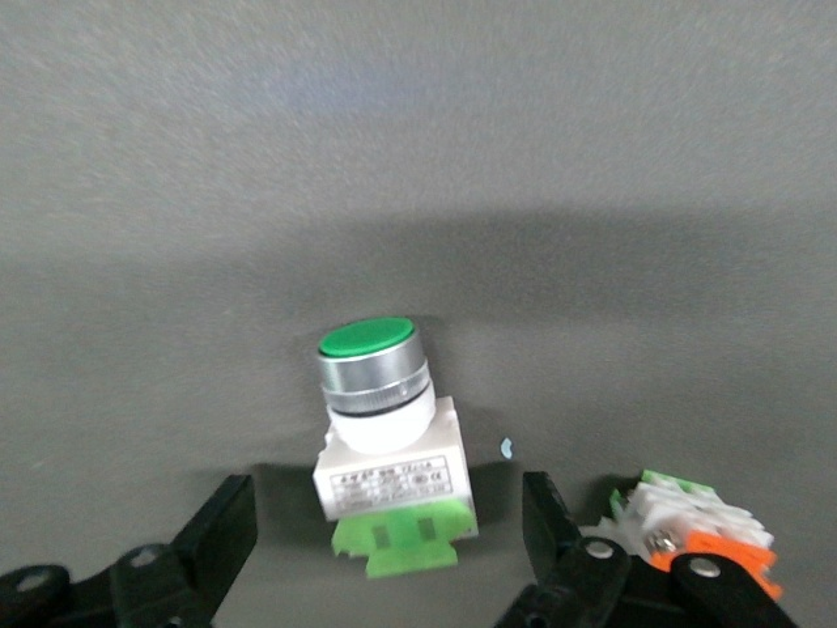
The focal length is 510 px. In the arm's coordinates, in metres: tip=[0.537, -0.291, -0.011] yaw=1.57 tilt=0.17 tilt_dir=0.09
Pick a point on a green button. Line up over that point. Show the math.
Green button: pixel (368, 336)
Spot straight below the gripper: (390, 511)
Gap right in the image ≈ -0.002 m
Gap up in the image ≈ 0.065 m
Image right, in the arm's axes = (cos(yaw), sin(yaw)) = (cos(1.57), sin(1.57)) = (0.001, 1.000)
Image up, in the arm's axes = (-sin(yaw), cos(yaw)) = (-1.000, 0.001)
Move = gap right × image right + gap up × image up = -0.002 × (0.001, 1.000) + 0.065 × (-1.000, 0.001) = (-0.065, -0.002) m
New position = tip + move = (0.537, -0.291) + (-0.065, -0.002) = (0.472, -0.293) m
Length of the move = √((-0.065)² + (-0.002)²) = 0.065 m
Lined up before the move (within 0.02 m)? 0.065 ≥ 0.02, so no
